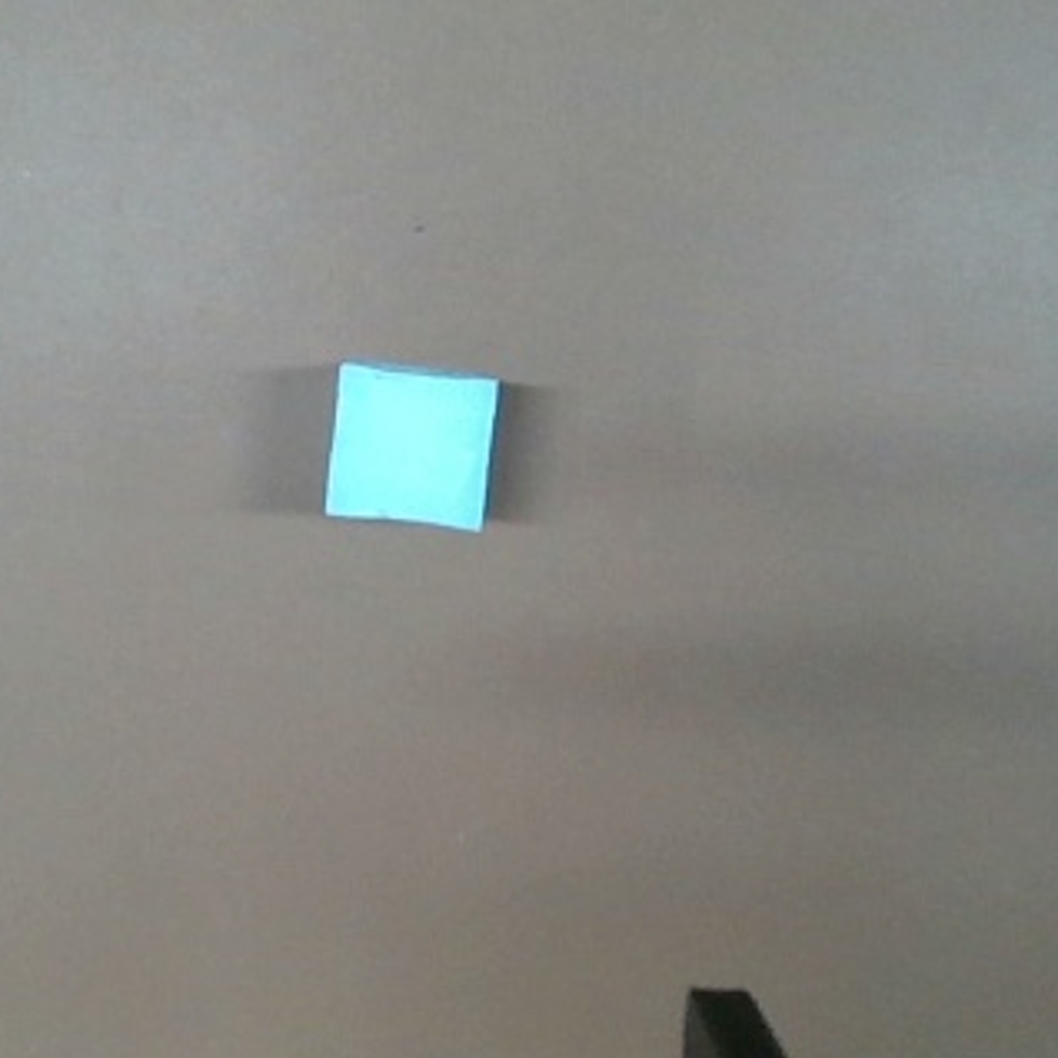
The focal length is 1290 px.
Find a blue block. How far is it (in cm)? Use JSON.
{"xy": [417, 427], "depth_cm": 49.6}
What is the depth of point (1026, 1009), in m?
0.591
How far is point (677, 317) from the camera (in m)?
0.543
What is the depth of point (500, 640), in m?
0.568
